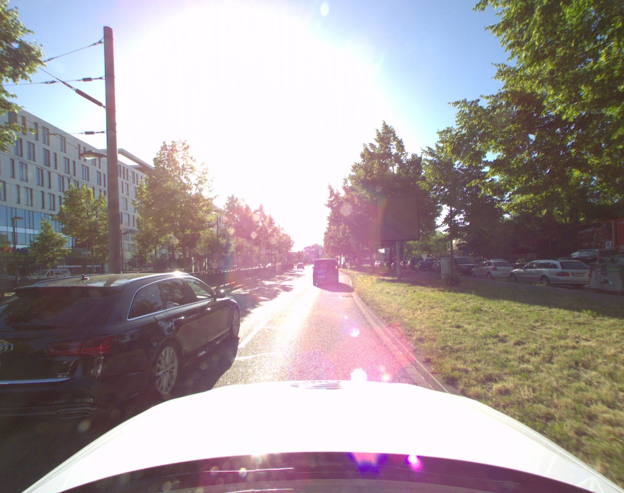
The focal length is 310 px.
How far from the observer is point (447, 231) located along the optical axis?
16.8 metres

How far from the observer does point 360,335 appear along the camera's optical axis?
6.74 m

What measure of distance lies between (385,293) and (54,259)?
37.9 metres

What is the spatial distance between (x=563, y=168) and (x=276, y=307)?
8718mm

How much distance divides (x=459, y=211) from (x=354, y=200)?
12.2 meters

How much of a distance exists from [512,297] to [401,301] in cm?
338

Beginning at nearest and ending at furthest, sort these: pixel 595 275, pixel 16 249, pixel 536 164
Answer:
pixel 536 164 < pixel 595 275 < pixel 16 249

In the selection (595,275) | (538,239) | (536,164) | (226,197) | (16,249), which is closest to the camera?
(536,164)

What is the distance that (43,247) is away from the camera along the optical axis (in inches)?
1301

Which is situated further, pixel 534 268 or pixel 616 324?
pixel 534 268

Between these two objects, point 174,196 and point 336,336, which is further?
point 174,196

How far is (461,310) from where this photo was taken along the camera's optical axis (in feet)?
25.9

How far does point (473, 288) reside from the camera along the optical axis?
13128 millimetres

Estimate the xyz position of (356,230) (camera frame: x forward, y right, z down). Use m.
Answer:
(36.03, 5.08, -1.76)

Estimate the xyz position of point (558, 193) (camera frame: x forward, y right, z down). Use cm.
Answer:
(739, 577, -121)

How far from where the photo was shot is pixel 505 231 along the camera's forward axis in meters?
33.3

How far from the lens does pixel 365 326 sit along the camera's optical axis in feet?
25.2

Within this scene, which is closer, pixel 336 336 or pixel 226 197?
pixel 336 336

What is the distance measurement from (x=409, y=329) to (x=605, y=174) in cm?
521

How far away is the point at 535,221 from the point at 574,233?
594 centimetres

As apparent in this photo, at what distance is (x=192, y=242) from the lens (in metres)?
44.0

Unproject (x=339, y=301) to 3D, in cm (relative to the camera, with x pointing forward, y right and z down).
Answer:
(1261, 111, 222)

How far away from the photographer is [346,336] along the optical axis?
6.54m
